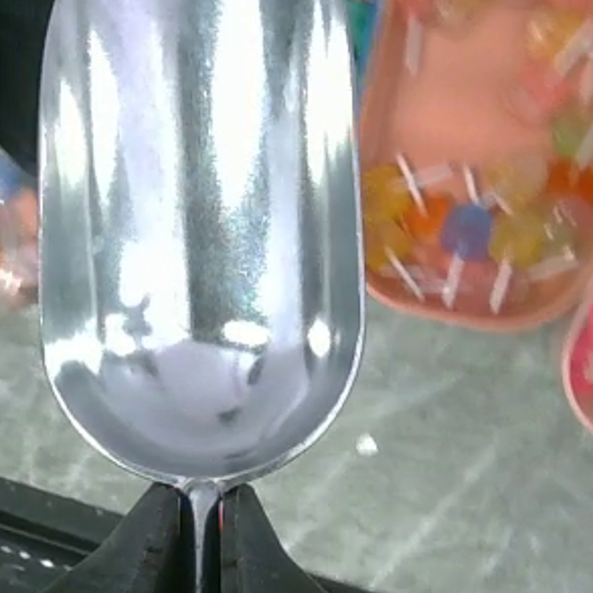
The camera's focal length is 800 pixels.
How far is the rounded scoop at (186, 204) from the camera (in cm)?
12.2
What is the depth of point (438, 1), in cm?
31.5
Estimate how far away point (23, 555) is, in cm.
43.5
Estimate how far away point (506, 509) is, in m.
0.372
